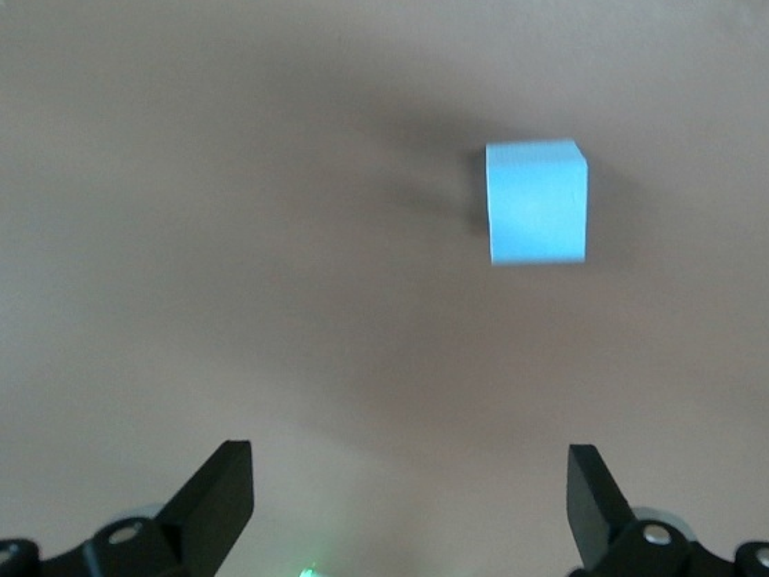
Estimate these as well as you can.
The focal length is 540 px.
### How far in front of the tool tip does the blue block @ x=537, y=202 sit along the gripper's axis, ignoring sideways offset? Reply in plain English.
The gripper's remaining advance to be level with the blue block @ x=537, y=202 is 16.0 centimetres.

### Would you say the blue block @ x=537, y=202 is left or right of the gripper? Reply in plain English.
The lateral correction needed for the blue block @ x=537, y=202 is to the right.

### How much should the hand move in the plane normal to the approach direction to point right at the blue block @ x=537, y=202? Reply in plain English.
To center the blue block @ x=537, y=202 on the tool axis, the gripper moves 6.4 centimetres right and 7.8 centimetres up.

